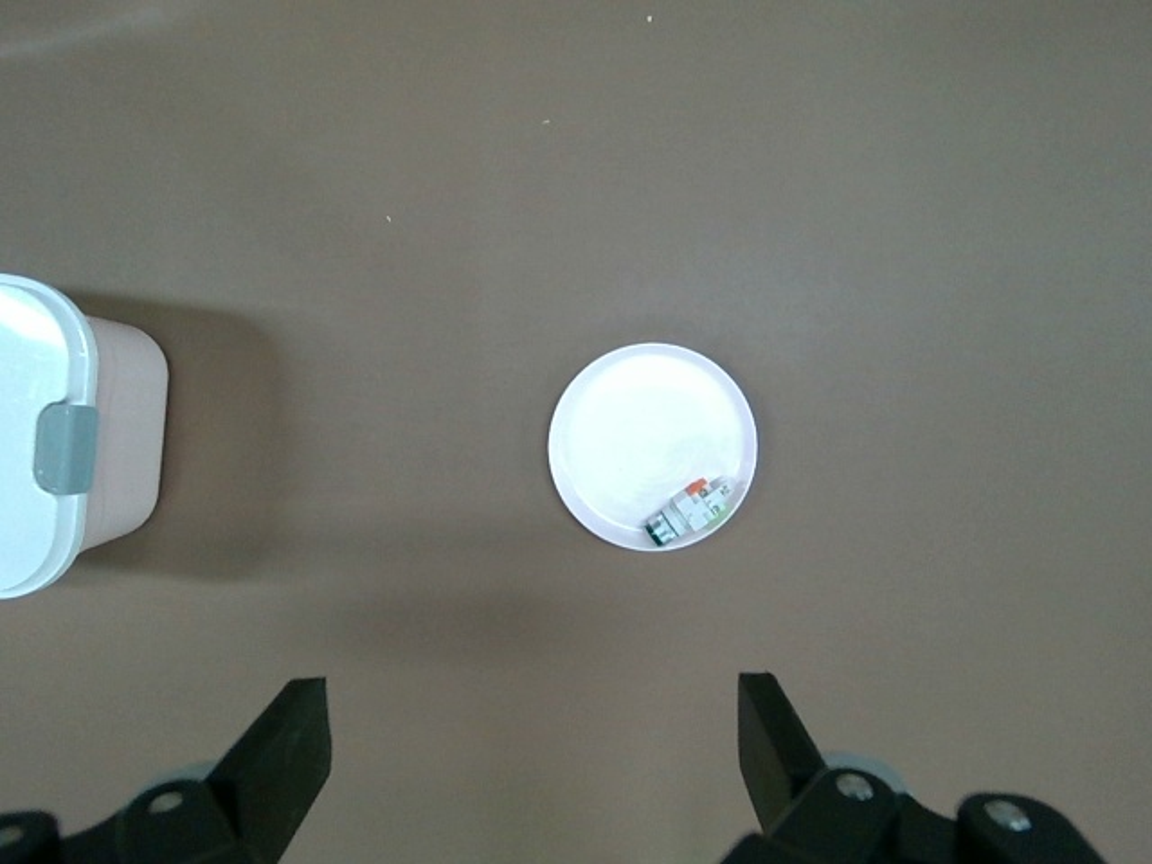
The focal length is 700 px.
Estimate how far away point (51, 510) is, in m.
0.51
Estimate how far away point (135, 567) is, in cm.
66.7
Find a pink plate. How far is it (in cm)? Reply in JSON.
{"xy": [623, 434], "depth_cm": 63.8}
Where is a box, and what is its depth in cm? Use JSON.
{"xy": [54, 449], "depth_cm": 49.8}
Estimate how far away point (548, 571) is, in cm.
64.9
